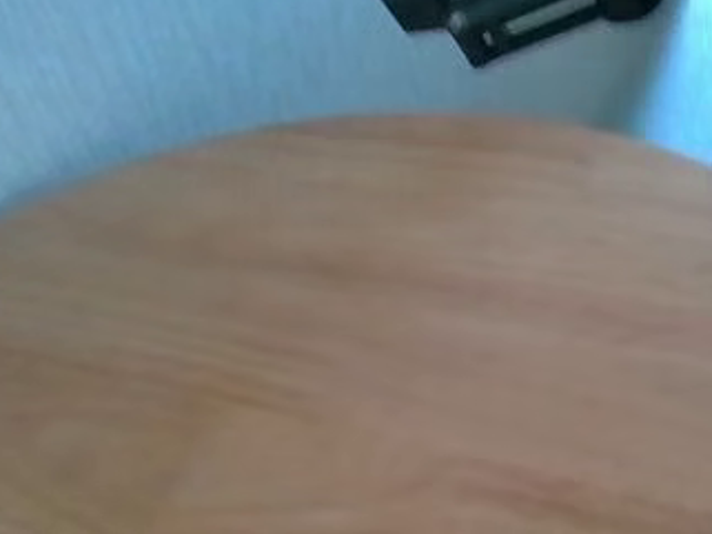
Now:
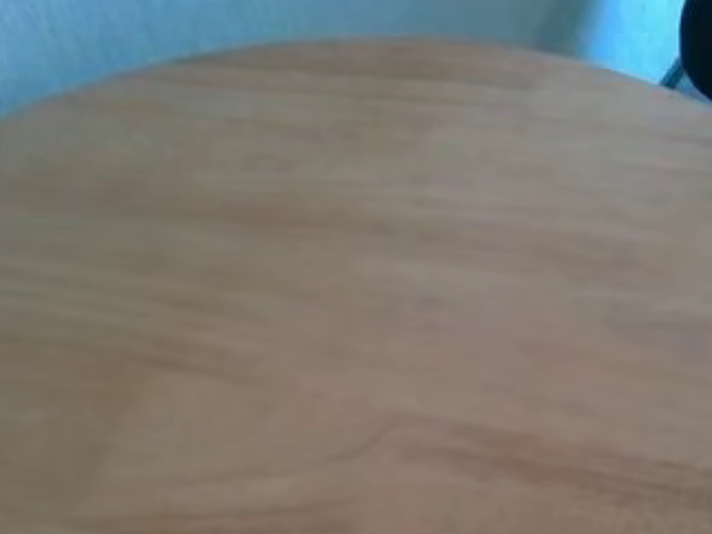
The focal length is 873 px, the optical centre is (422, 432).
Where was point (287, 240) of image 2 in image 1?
[356, 293]
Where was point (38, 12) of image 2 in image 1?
[138, 80]
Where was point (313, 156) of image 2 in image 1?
[384, 218]
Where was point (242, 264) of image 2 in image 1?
[314, 313]
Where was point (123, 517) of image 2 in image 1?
out of view
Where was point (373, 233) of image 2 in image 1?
[437, 290]
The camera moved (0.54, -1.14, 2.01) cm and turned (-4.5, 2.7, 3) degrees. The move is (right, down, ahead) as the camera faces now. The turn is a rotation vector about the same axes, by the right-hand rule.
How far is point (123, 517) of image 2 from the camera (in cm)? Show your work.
Same point in image 1: out of view, so can't triangulate
Estimated depth ≈ 31.6 cm
